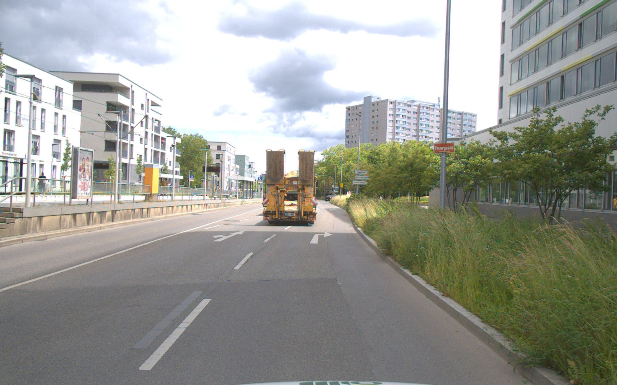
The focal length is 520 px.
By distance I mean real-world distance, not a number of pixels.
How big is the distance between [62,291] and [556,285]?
698 centimetres

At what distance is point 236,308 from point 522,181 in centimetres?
1014

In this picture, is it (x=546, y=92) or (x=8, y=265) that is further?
(x=546, y=92)

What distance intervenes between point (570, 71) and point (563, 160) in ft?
103

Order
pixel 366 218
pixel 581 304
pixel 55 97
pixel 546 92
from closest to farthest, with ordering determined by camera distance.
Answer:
1. pixel 581 304
2. pixel 366 218
3. pixel 546 92
4. pixel 55 97

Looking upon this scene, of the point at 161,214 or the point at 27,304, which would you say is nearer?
the point at 27,304

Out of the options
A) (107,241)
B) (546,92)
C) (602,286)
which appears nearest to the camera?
(602,286)

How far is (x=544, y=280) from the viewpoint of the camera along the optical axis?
4657mm

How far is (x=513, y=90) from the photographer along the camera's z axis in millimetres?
51793

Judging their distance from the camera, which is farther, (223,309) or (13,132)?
(13,132)

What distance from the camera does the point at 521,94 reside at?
49931 millimetres

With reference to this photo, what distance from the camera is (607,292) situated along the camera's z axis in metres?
4.70

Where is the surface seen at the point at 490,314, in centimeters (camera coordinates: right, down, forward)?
(202, 136, 592)

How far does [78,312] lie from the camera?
259 inches

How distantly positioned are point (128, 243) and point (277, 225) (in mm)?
10806

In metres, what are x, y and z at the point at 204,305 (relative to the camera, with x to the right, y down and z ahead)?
(-1.47, 1.49, 7.00)

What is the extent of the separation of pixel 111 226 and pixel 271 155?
7555 millimetres

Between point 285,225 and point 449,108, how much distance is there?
13972 millimetres

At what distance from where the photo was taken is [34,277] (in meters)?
9.22

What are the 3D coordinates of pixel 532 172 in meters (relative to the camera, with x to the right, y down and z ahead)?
(5.65, -0.43, 13.39)

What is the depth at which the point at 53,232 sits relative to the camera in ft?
56.9

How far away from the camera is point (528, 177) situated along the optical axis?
1594 centimetres

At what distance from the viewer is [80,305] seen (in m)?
6.91
